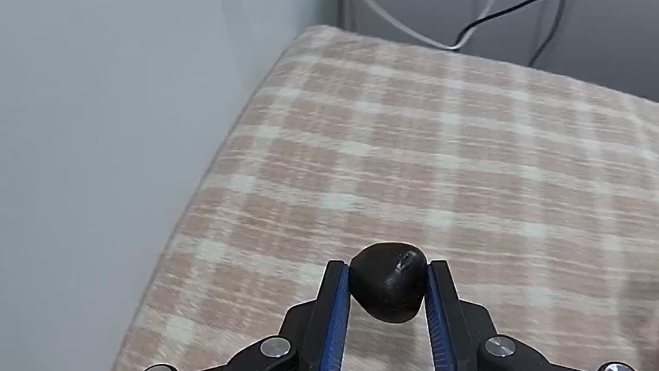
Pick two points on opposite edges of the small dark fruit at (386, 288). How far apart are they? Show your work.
Real span ≈ 2.4 cm
Opposite edges: (385, 322), (389, 242)
Span in the image = √((389 - 385)² + (322 - 242)²) = 80 px
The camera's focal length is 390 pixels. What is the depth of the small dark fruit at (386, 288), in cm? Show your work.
Depth = focal length × real span / span in the image = 390 × 2.4 / 80 = 11.7 cm
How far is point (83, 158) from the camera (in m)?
0.101
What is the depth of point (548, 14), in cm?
40.3
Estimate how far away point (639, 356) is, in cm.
14.1
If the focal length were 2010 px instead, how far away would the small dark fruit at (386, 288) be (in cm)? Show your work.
Depth = focal length × real span / span in the image = 2010 × 2.4 / 80 = 60.3 cm
